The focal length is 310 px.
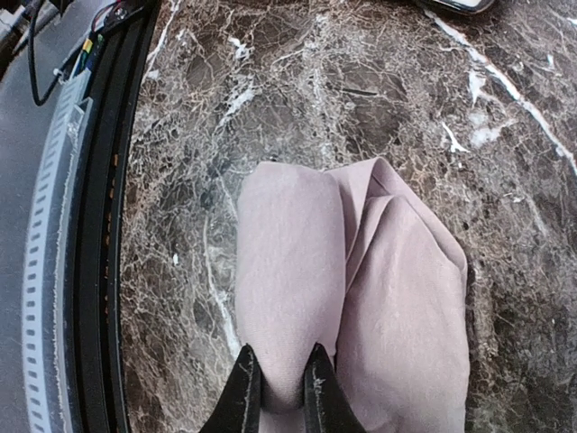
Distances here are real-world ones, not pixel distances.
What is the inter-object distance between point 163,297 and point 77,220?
98 mm

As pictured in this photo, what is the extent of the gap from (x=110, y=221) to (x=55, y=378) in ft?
0.385

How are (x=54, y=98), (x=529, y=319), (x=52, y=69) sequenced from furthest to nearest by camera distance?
(x=52, y=69)
(x=54, y=98)
(x=529, y=319)

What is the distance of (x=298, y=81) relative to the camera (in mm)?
151

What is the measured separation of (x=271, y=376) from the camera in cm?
7.9

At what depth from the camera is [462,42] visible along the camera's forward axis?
0.126 metres

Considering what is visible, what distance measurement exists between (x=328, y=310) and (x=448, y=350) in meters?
0.048

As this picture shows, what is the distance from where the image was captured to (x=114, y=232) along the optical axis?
0.544 feet

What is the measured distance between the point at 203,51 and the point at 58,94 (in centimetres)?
20.4

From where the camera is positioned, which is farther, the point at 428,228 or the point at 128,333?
the point at 128,333

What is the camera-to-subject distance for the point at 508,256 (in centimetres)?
9.5

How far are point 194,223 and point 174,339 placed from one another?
0.057 m

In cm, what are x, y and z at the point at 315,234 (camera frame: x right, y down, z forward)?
(1.0, 0.5, 9.1)

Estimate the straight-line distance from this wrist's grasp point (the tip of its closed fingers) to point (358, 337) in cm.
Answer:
3.0

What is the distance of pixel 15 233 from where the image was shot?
0.214m

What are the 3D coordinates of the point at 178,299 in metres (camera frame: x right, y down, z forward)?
(-0.048, 0.039, 0.138)

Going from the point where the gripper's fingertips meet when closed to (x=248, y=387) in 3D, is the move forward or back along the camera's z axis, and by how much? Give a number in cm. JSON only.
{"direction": "back", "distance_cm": 1.9}

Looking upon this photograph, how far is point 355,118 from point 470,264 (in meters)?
0.080

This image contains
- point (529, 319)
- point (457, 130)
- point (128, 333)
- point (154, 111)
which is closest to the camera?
point (529, 319)

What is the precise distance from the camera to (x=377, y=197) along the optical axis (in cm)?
11.2

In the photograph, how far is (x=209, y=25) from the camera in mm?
197

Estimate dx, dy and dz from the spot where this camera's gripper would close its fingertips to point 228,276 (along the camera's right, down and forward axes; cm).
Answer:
(-2.3, -2.6, 3.9)

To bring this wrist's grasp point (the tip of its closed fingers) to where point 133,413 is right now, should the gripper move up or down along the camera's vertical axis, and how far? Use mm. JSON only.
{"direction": "down", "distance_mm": 53}

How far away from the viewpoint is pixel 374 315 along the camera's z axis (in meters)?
0.102

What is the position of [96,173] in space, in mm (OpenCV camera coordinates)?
(-129, -30, 189)

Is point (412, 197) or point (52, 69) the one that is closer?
point (412, 197)

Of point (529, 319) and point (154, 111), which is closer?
point (529, 319)
